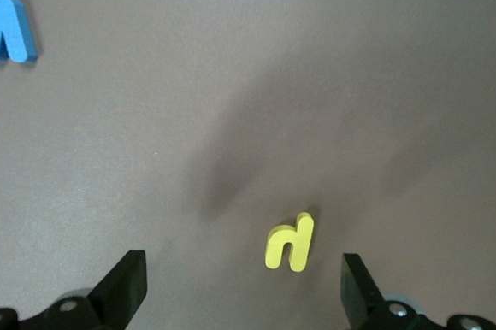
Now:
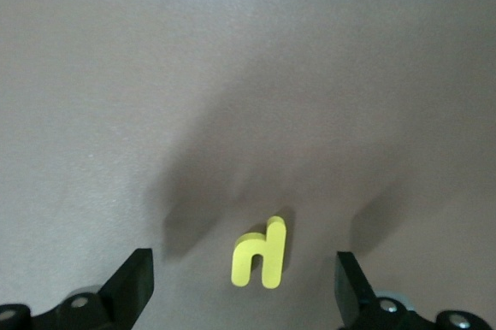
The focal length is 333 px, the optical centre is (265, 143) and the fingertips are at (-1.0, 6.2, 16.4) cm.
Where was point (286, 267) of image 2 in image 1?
[312, 254]
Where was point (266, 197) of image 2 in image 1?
[298, 195]
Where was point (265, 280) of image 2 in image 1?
[293, 265]
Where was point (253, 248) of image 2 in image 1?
[285, 237]
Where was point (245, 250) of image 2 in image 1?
[278, 239]
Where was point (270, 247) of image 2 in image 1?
[299, 237]
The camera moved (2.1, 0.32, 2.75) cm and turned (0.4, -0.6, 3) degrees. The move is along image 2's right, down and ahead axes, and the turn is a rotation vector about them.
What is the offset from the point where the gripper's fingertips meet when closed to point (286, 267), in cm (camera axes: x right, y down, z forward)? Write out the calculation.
Match in image 1: (312, 254)
Lens distortion: small
Without the rotation = (312, 254) rotated by (-0.4, 0.6, -3) degrees = (322, 254)
Shift in x = 322 - 286 = 36 px
Pixels from centre = 322 - 265 = 57 px
Depth = (focal length * move right - pixels from centre * move ahead) / shift = (333 * 2.1 - 57 * 2.75) / 36 = (699.3 - 156.75) / 36 = 542.55 / 36 = 15.1 cm
Right of the camera = (x - centre x) * depth / focal length = (286 - 265) * 15.1 / 333 = 1.0 cm
Down from the camera = (y - centre y) * depth / focal length = (267 - 143) * 15.1 / 333 = 5.6 cm
Offset = (right, down, depth) - fingertips = (1.0, 5.6, 15.1) - (-1.0, 6.2, 16.4) = (2.0, -0.6, -1.3) cm
Between the fingers? maybe
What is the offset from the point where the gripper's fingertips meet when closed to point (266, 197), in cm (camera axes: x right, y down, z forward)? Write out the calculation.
Match in image 1: (298, 195)
Lens distortion: small
Without the rotation = (298, 195) rotated by (-0.4, 0.6, -3) degrees = (304, 196)
Shift in x = 304 - 266 = 38 px
Pixels from centre = 304 - 265 = 39 px
Depth = (focal length * move right - pixels from centre * move ahead) / shift = (333 * 2.1 - 39 * 2.75) / 38 = (699.3 - 107.25) / 38 = 592.05 / 38 = 15.6 cm
Right of the camera = (x - centre x) * depth / focal length = (266 - 265) * 15.6 / 333 = 0.0 cm
Down from the camera = (y - centre y) * depth / focal length = (197 - 143) * 15.6 / 333 = 2.5 cm
Offset = (right, down, depth) - fingertips = (0.0, 2.5, 15.6) - (-1.0, 6.2, 16.4) = (1.0, -3.7, -0.8) cm
Between the fingers? no
